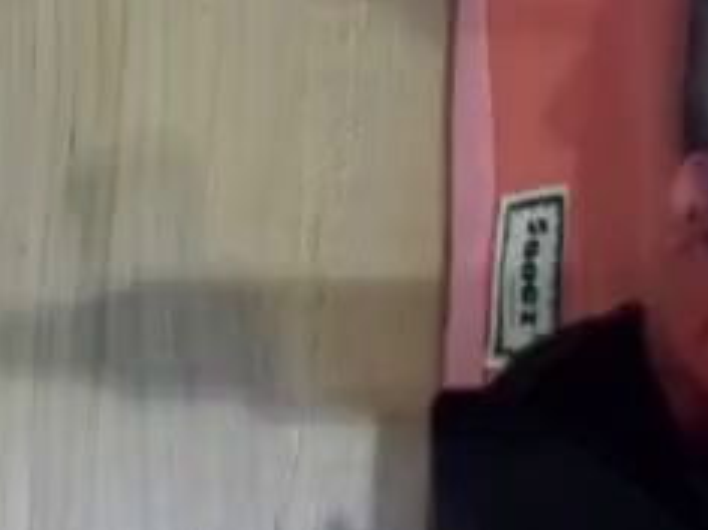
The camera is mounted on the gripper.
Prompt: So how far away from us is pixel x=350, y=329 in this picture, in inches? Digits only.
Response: 10.5

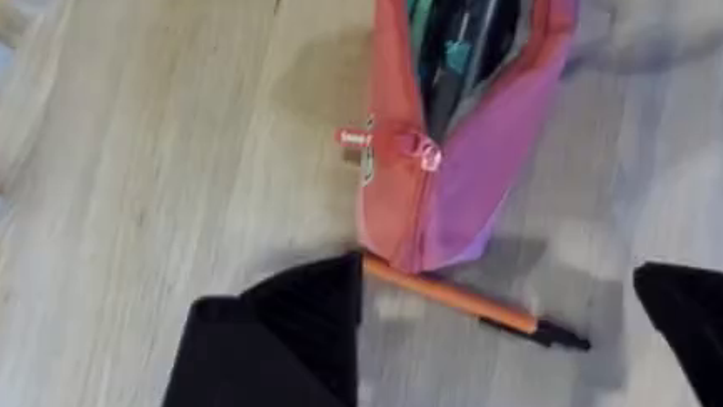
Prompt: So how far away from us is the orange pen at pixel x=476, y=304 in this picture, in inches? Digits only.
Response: 14.0

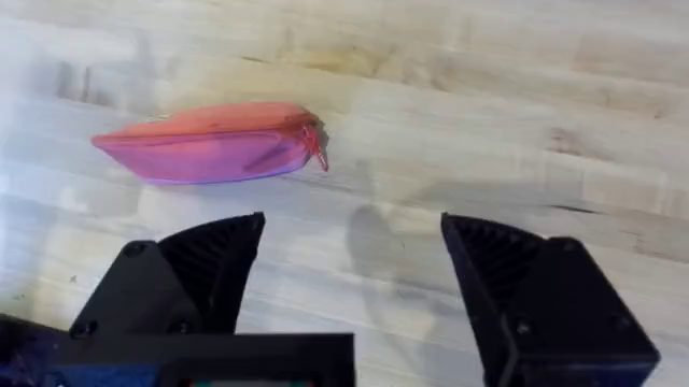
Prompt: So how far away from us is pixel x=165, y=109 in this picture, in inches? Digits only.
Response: 19.2

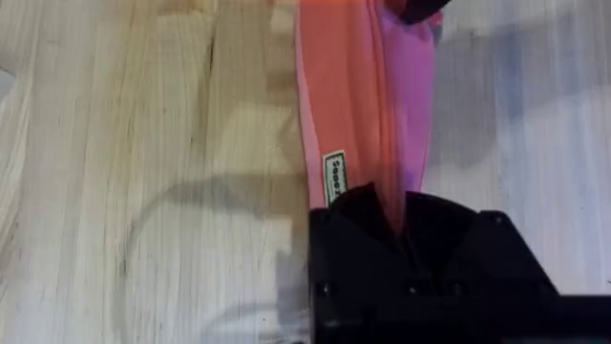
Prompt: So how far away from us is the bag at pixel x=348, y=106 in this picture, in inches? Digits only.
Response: 7.9

